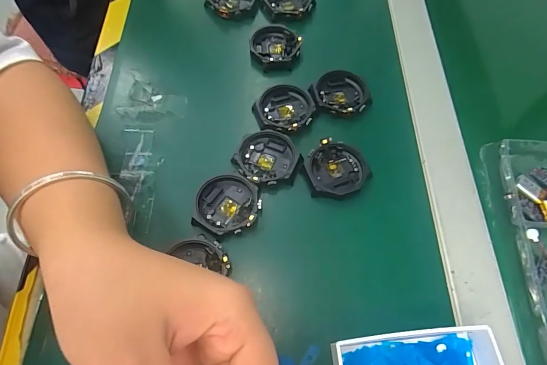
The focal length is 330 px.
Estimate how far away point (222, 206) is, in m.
0.25
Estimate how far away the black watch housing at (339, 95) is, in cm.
30.8
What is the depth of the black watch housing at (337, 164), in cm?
27.5
